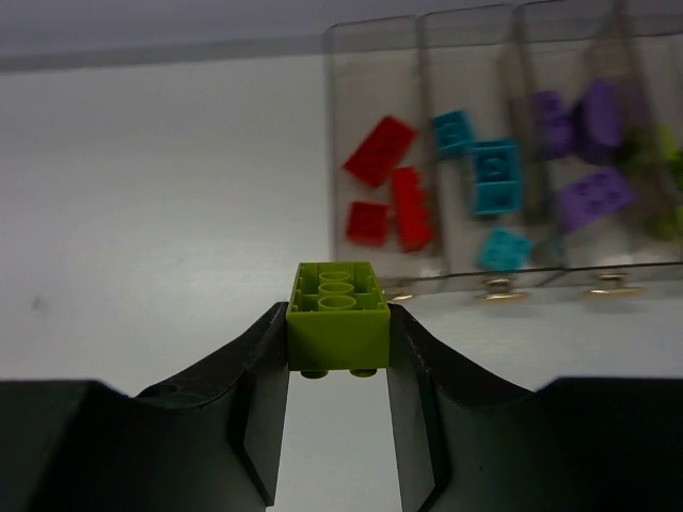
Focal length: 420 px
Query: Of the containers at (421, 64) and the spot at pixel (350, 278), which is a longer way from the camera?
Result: The containers at (421, 64)
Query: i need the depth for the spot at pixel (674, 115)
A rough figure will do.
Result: ~14 inches
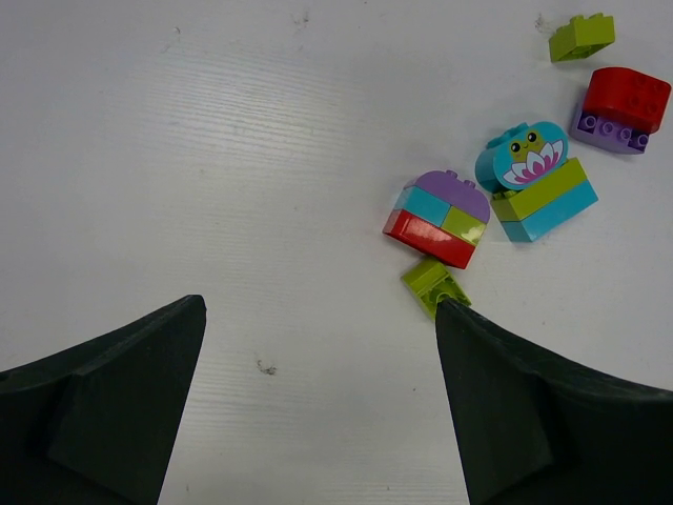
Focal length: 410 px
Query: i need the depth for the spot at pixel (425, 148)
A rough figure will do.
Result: ~13 inches
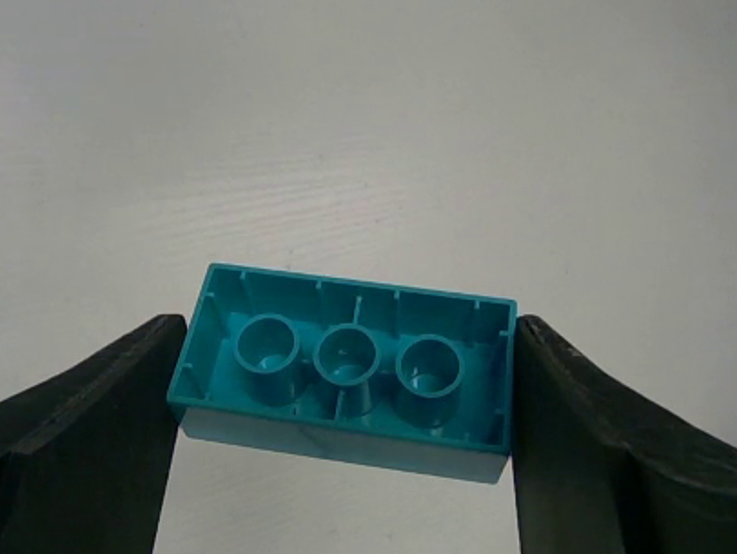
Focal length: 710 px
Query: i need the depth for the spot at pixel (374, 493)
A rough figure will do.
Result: ~15 inches
